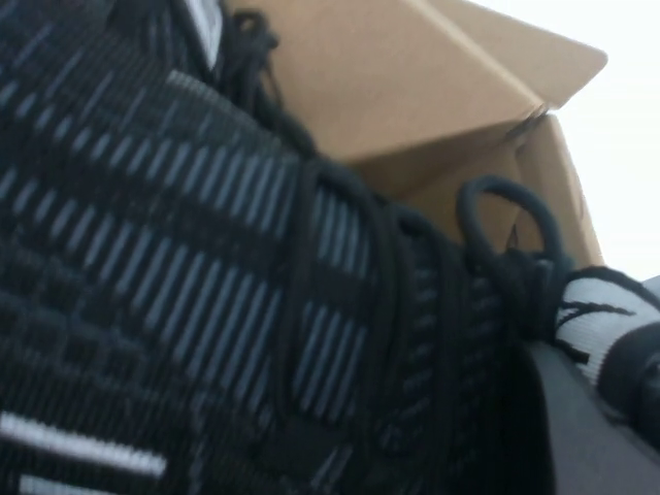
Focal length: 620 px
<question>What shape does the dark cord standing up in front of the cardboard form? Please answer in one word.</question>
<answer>Loop</answer>
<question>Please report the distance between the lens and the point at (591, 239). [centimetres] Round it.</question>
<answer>28cm.</answer>
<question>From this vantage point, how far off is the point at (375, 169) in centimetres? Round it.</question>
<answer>Close to 29cm.</answer>
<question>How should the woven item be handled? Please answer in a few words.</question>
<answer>Grip it gently, avoiding snagged cords.</answer>
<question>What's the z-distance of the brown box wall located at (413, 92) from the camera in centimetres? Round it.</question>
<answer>Around 26cm.</answer>
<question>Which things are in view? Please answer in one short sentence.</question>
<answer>The photo shows dark patterned woven material, black cords and an open cardboard box.</answer>
